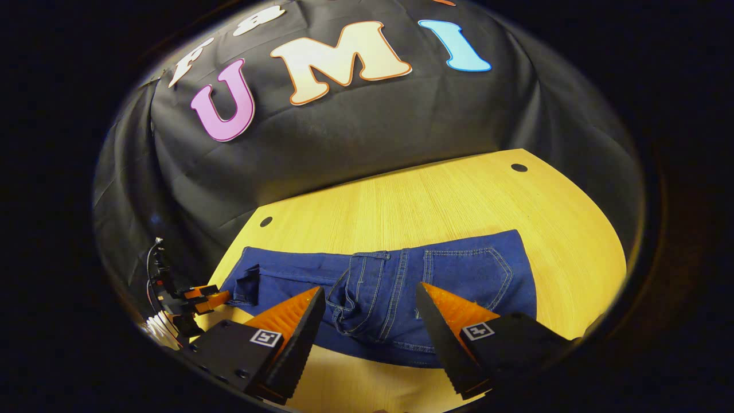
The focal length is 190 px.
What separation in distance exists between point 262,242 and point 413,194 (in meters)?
0.485

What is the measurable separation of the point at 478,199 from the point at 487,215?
65 millimetres

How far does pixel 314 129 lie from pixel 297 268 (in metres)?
0.445

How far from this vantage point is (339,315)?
0.652 ft

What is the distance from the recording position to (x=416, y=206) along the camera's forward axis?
43.4 centimetres

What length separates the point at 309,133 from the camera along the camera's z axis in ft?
1.663

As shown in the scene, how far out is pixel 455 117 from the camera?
460 mm

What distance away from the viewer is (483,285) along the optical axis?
0.594 feet

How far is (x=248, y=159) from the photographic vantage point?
545mm

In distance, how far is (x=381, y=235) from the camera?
392 mm

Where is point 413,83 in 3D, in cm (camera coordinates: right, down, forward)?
(13.2, -42.0, 40.0)

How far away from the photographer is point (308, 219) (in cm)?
52.8

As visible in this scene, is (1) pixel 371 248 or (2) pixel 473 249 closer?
(2) pixel 473 249

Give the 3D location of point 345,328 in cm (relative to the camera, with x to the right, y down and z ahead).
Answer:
(-2.9, 17.1, 19.2)

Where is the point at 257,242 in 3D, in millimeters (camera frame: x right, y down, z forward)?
(-356, 117, 513)

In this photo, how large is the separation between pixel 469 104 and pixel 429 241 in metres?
0.505

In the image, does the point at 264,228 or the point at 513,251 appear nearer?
the point at 513,251

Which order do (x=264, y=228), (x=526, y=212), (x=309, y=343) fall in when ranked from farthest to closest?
(x=264, y=228) → (x=526, y=212) → (x=309, y=343)

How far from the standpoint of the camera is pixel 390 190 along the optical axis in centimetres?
52.4

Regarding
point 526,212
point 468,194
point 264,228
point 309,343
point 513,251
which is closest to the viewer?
point 309,343

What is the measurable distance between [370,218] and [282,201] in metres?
0.449

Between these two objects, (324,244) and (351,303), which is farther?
(324,244)

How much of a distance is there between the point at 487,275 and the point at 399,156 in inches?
18.87
